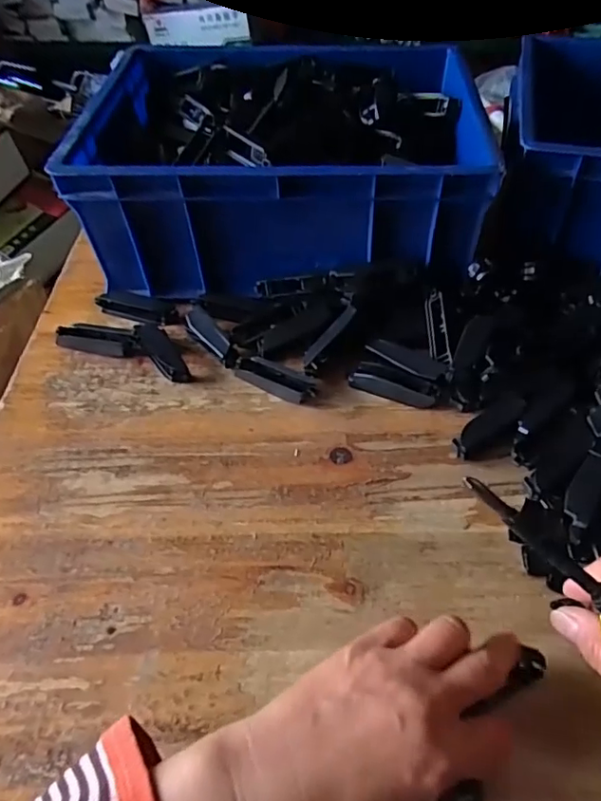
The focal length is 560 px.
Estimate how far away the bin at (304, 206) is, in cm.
53.9
